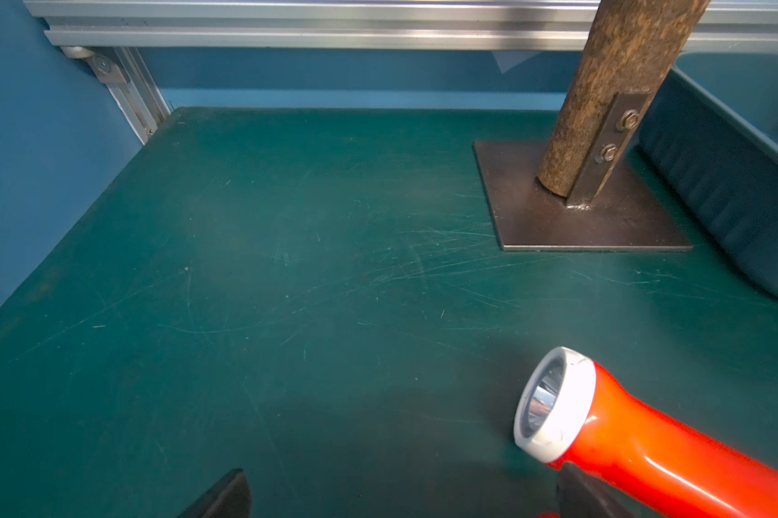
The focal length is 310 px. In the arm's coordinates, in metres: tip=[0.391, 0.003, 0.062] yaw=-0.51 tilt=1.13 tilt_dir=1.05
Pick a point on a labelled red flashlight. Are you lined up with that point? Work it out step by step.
Labelled red flashlight: at (584, 424)
Spot straight below the gripper: (398, 489)
Gap right in the picture ~ 0.066 m
Gap up in the picture ~ 0.013 m
Picture right, in the arm's axes = (cos(yaw), sin(yaw)) = (cos(-0.51), sin(-0.51)) = (0.873, -0.488)
Picture up, in the arm's axes = (-sin(yaw), cos(yaw)) = (0.488, 0.873)
Move = gap right * picture right + gap up * picture up = 0.066 * (0.873, -0.488) + 0.013 * (0.488, 0.873) = (0.064, -0.021) m
Goal = tip + move = (0.391, 0.003) + (0.064, -0.021) = (0.455, -0.018) m
Distance to move = sqrt(0.064**2 + (-0.021)**2) = 0.067 m
Lined up (within 0.02 m)? 0.067 >= 0.02, so no
